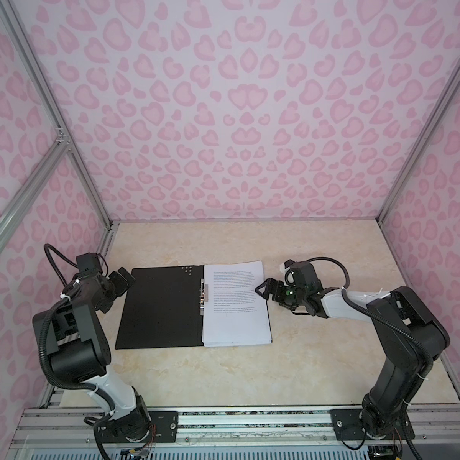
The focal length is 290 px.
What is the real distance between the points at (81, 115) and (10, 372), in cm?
76.9
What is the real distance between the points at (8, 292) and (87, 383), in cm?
41.3
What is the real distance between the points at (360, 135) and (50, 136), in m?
1.01
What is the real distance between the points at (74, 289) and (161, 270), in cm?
48.5
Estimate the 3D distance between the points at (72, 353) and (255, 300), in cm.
61.1
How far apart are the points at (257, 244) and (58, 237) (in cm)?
71.0
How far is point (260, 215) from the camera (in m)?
1.26
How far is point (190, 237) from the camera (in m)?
1.18
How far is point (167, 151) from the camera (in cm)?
102.9
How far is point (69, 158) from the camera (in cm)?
99.7
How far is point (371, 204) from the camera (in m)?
1.22
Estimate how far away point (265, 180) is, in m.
1.12
